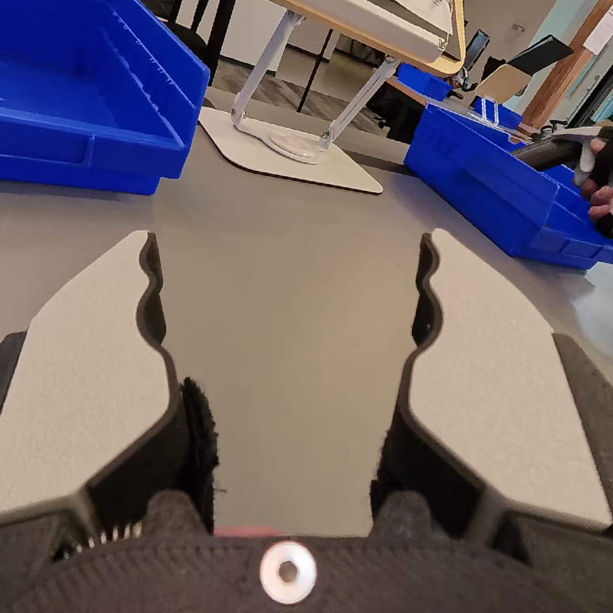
Is it point (10, 208) or point (78, 562) that's closer to the camera?
=> Point (78, 562)
Not the pixel distance, the real one: how far is point (10, 208) from point (274, 412)?
=> Approximately 19.9 centimeters
the depth at point (498, 462)?
=> Approximately 6.8 centimeters
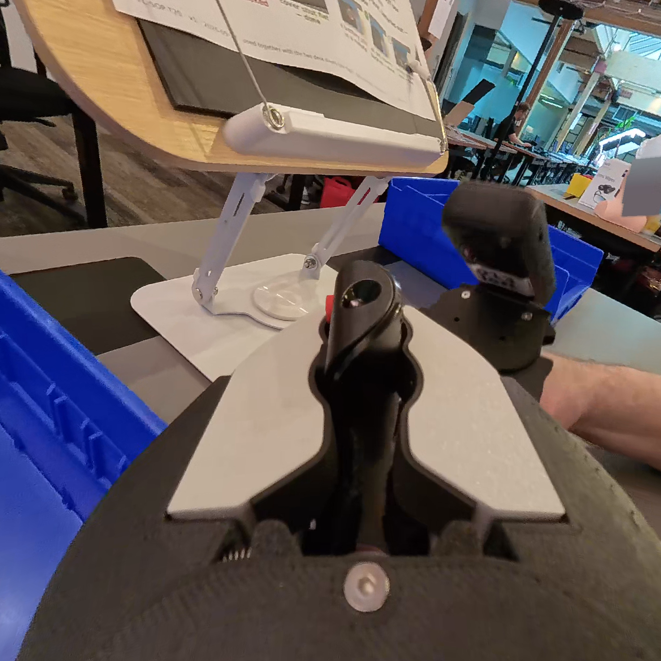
Is it point (240, 36) or point (89, 365) that's closer to the camera?
=> Point (89, 365)
Not the pixel distance, the real one: how far is point (513, 416) from point (89, 365)?
=> Approximately 13.9 centimeters
the depth at point (396, 416)?
=> Approximately 10.9 centimeters
